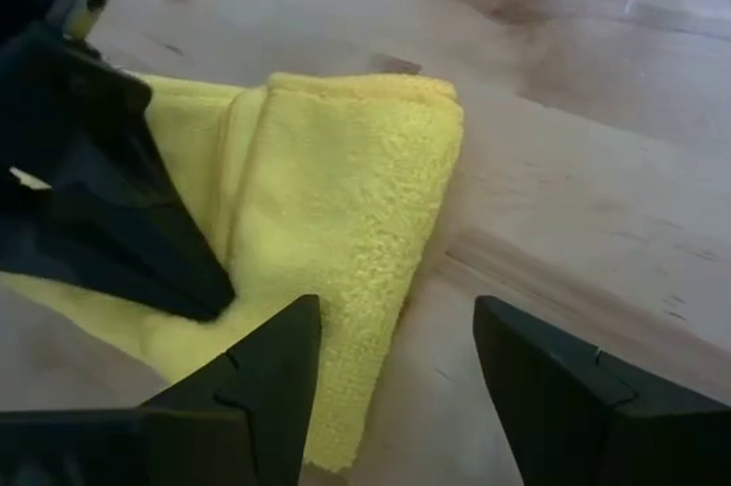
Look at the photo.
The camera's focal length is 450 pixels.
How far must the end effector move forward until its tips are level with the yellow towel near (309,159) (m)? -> The yellow towel near (309,159): 0.029m.
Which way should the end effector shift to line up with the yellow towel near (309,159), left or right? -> Left.
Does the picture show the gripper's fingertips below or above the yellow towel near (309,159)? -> The gripper's fingertips appear below the yellow towel near (309,159) in the picture.
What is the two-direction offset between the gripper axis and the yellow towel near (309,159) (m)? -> Move 0.027m to the left and 0.033m up.
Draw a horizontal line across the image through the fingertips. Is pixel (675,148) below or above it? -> Pixel (675,148) appears above the fingertips in the image.
